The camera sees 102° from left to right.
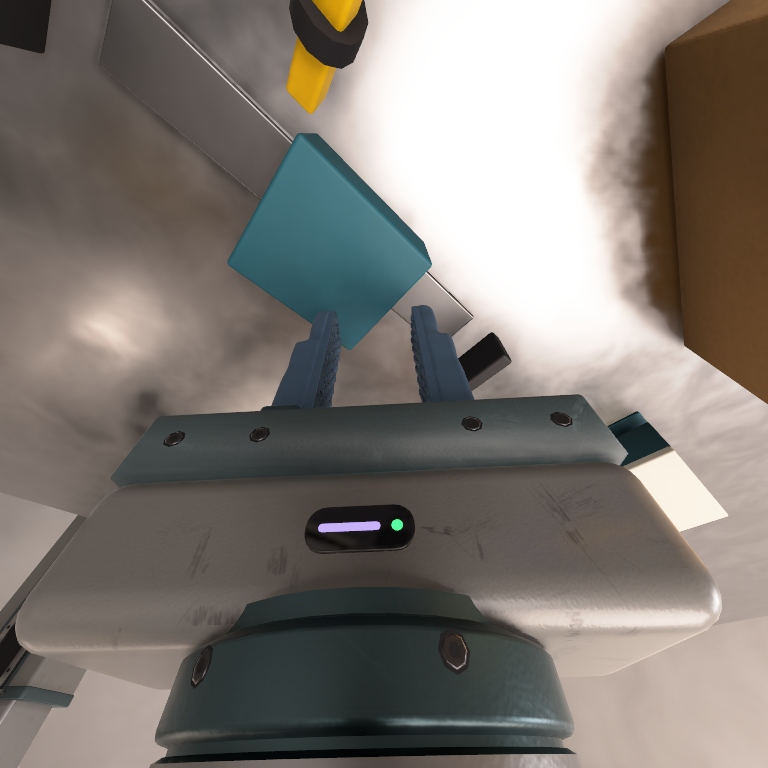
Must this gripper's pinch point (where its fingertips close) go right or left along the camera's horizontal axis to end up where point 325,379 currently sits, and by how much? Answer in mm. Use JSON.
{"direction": "left", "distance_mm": 18}

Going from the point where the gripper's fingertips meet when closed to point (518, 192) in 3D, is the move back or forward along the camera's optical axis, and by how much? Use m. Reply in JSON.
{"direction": "forward", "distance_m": 0.040}

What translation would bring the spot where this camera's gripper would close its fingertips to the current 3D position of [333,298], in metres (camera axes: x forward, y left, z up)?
(0.006, 0.023, 0.016)

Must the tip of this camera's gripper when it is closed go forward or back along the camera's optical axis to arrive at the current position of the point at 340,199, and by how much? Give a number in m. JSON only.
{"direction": "back", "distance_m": 0.023}

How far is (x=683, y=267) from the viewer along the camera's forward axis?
22.6 centimetres

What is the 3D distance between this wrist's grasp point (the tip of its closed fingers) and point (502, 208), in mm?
130

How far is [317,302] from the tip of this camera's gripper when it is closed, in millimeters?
36

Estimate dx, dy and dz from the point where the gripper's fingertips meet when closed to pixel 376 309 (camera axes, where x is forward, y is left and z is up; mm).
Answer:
(10, 0, 11)

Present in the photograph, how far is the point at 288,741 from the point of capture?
32 millimetres

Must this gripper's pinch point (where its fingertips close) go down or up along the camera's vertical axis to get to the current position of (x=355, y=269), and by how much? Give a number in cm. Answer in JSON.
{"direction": "up", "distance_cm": 2.8}

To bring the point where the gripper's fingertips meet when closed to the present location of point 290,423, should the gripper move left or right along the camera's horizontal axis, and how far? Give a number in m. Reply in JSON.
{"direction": "left", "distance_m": 0.018}

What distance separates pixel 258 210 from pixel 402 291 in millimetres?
78

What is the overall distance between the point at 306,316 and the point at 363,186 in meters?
0.072

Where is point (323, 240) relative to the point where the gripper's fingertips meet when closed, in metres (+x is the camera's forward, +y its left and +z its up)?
(-0.012, 0.025, 0.039)

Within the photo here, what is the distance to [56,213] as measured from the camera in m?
0.209

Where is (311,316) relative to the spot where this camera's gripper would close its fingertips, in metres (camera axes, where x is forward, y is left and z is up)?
(0.013, 0.036, 0.008)

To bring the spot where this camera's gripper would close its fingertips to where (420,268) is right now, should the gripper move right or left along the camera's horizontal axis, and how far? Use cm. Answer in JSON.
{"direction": "right", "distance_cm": 2.3}

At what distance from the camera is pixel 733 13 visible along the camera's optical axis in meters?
0.136

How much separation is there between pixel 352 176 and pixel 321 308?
65 mm

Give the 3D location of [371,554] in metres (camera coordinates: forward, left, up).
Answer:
(0.050, 0.002, -0.028)
